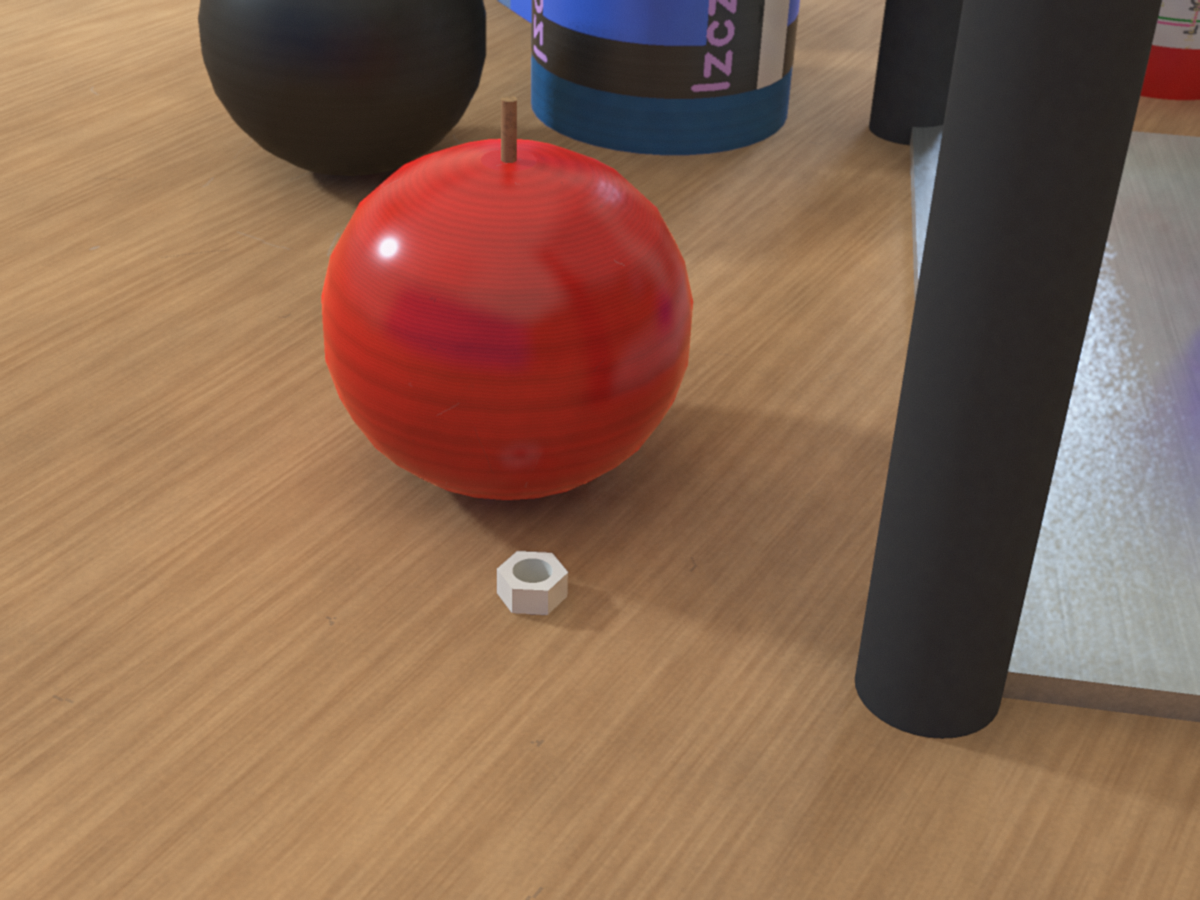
closer one (the spot at pixel (1034, 235), the nut seen at (532, 583))	the spot at pixel (1034, 235)
sensor-to-spot at pixel (453, 338) distance	23.8 cm
the spot at pixel (1051, 559) camera distance	25.6 cm
more distant: the spot at pixel (377, 311) or the spot at pixel (602, 143)	the spot at pixel (602, 143)
the spot at pixel (348, 477) distance from lens	27.7 cm
